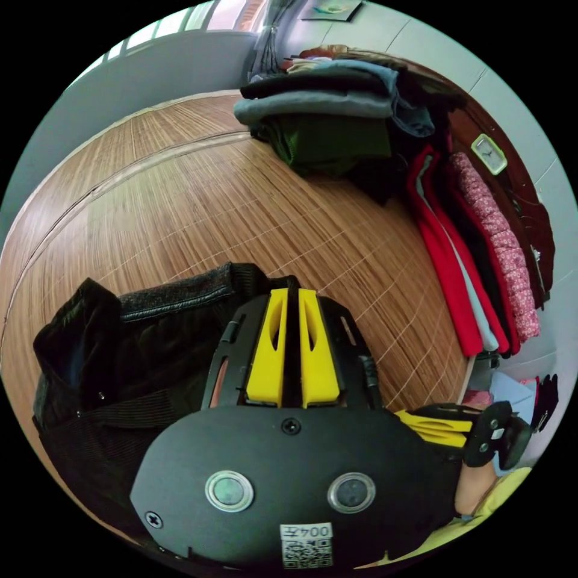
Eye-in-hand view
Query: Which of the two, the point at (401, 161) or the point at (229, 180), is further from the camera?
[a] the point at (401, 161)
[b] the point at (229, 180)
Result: a
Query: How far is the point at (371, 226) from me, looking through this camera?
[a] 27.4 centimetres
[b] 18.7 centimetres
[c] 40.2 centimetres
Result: c
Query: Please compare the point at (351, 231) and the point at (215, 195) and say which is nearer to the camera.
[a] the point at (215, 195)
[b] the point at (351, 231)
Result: a
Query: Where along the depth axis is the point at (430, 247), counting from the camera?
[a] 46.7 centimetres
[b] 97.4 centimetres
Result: a
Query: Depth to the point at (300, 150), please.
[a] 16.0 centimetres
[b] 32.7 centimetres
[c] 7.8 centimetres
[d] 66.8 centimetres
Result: b
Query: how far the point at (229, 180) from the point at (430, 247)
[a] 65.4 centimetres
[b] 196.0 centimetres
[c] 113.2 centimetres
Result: a
